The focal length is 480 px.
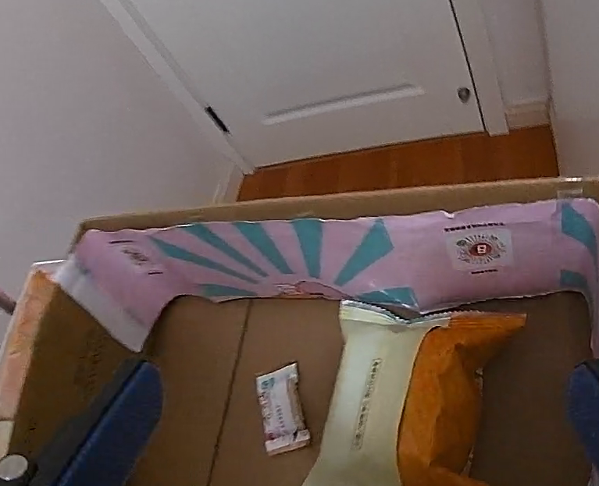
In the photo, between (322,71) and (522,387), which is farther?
(322,71)

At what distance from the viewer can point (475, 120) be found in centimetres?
123.5

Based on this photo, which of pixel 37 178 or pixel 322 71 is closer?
pixel 37 178

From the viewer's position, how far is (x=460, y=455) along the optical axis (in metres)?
0.189

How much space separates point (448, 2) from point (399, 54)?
0.194 m

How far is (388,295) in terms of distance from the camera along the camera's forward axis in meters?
0.260

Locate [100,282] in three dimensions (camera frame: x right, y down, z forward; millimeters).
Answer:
(-138, 28, 311)

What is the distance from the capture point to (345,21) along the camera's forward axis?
40.93 inches

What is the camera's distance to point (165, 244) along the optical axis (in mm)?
285

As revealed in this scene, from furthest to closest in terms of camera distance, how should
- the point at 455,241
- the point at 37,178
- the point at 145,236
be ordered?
the point at 37,178
the point at 145,236
the point at 455,241

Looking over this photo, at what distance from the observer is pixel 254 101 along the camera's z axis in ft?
4.343

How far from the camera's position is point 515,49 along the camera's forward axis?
1.001 metres

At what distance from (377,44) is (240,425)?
1014 millimetres

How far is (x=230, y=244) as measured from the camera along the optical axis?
0.268 meters

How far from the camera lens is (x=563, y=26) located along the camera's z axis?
1.946 ft

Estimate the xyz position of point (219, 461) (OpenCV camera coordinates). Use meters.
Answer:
(-0.053, 0.137, 0.279)

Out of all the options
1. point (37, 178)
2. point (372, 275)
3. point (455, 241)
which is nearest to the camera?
point (455, 241)

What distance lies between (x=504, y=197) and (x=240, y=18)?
1.073 meters

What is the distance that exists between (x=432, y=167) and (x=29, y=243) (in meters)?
1.037

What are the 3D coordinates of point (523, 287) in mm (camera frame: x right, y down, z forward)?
(115, 24, 229)

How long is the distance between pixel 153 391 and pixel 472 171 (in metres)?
1.233

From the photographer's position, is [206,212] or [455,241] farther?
[206,212]

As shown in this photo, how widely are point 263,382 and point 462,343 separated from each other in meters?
0.141
